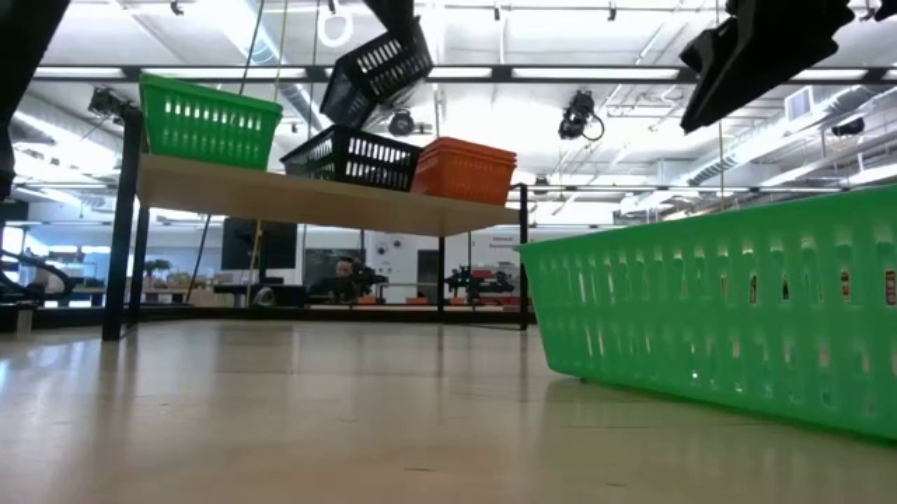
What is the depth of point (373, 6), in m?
0.468
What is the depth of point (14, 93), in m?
0.395
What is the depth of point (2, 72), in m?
0.379
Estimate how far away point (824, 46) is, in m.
0.277
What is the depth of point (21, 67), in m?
0.392
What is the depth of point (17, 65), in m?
0.388
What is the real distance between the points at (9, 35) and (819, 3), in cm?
58.9
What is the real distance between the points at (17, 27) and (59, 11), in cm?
3.9
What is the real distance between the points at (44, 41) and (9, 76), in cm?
4.3
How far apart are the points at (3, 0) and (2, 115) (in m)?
0.092
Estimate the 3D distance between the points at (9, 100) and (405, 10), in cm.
36.0
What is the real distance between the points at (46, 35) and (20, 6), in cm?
3.0
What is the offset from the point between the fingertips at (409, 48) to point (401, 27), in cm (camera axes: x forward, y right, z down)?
-2.4, -0.7, -1.1
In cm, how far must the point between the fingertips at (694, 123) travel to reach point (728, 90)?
3.0
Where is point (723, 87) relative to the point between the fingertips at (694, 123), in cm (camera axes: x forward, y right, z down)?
-2.3, 0.7, -1.8
